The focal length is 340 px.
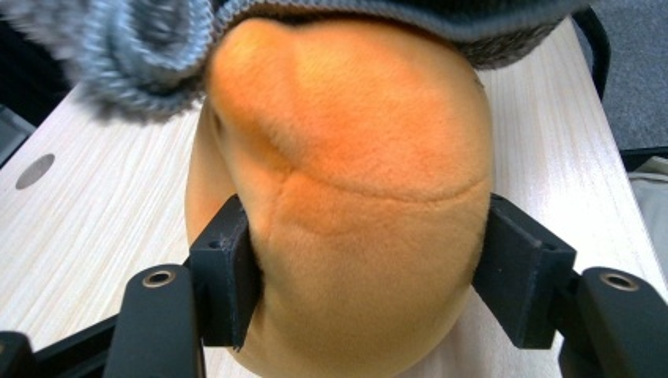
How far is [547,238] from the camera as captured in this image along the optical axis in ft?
0.232

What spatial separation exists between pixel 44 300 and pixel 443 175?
0.997 feet

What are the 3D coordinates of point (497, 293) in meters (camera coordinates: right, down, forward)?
(0.039, 0.025, 0.082)

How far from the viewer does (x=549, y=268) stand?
6.8 centimetres

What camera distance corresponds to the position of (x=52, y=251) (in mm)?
278

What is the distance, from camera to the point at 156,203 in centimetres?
26.4

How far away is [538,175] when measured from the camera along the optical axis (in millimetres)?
168

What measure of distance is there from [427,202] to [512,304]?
3.3 cm

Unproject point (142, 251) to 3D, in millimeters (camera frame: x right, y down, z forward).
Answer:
(-135, 44, 239)

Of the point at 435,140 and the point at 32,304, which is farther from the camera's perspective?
the point at 32,304

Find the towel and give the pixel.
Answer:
(142, 48)

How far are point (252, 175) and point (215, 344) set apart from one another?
3.7 centimetres

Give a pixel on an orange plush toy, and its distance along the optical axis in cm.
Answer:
[347,196], 6.6 cm

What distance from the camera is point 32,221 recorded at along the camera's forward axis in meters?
0.318

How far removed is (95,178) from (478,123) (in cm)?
35.5

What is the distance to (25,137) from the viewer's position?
1.676m

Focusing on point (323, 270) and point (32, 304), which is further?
point (32, 304)

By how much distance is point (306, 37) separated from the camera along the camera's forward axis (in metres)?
0.081

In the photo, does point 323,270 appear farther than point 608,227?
No
